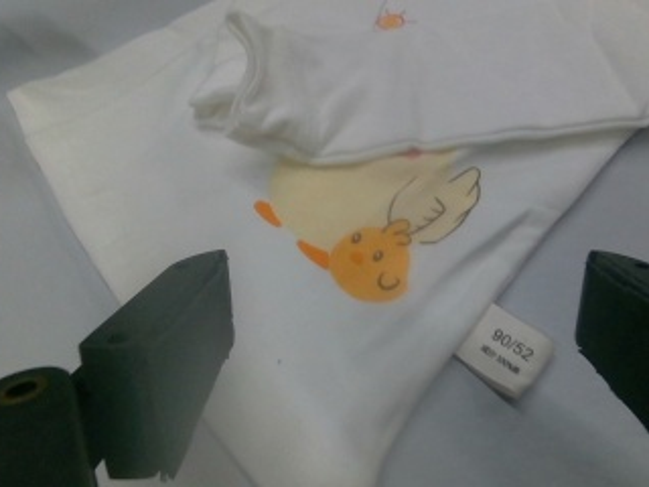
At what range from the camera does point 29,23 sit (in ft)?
1.134

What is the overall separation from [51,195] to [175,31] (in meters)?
0.133

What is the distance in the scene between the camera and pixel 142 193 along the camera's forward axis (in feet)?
0.687

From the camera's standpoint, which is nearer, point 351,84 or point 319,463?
point 319,463

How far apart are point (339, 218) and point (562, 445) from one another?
0.351 feet

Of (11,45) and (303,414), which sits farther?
(11,45)

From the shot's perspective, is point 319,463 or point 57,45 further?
point 57,45

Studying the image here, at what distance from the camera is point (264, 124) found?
19.2 centimetres

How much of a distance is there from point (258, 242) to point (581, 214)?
0.123 m

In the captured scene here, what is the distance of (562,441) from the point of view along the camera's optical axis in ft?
0.385

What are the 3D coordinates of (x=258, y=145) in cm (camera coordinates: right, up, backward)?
(-2.8, 4.3, -19.8)

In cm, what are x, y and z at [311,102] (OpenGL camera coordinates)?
(-0.6, 6.7, -20.9)

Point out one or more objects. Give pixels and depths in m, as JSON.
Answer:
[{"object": "size label", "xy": [503, 358], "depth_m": 0.130}]

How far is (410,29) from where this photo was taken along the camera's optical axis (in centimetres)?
24.0

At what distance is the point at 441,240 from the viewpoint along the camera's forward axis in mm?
159

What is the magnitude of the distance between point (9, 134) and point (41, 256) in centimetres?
10.4

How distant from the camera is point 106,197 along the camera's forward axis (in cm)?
21.2

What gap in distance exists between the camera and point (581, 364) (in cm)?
12.7
